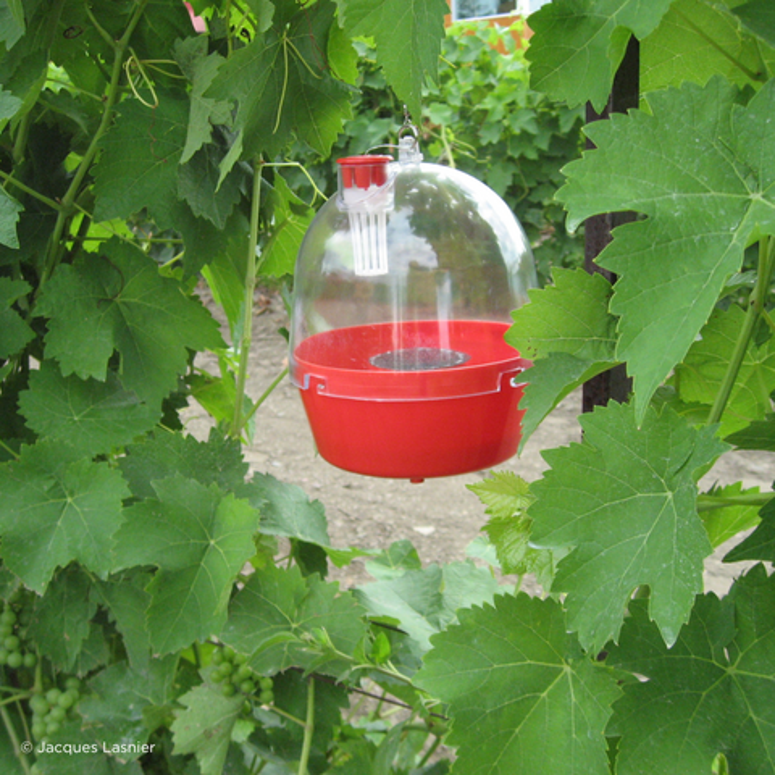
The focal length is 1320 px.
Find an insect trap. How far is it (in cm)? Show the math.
Location: (410, 318)
Edges: (407, 134), (414, 480)
Apparent span = sqrt((414 - 407)^2 + (480 - 134)^2) = 346 px
Actual span: about 25.1 cm
Distance from the camera = focal length * actual span / apparent span = 1320 * 25.1 / 346 = 95.8 cm
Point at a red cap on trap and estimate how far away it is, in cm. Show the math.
Location: (364, 171)
Edges: (341, 171), (386, 168)
Apparent span = sqrt((386 - 341)^2 + (171 - 168)^2) = 45 px
Actual span: about 3.0 cm
Distance from the camera = focal length * actual span / apparent span = 1320 * 3.0 / 45 = 88.0 cm
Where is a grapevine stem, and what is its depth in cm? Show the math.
Location: (247, 301)
Edges: (238, 436), (257, 159)
Apparent span = sqrt((257 - 238)^2 + (436 - 159)^2) = 278 px
Actual span: about 19.4 cm
Distance from the camera = focal length * actual span / apparent span = 1320 * 19.4 / 278 = 92.1 cm
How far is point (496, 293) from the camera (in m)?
1.00
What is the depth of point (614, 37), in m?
0.63
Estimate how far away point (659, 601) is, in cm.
60.8
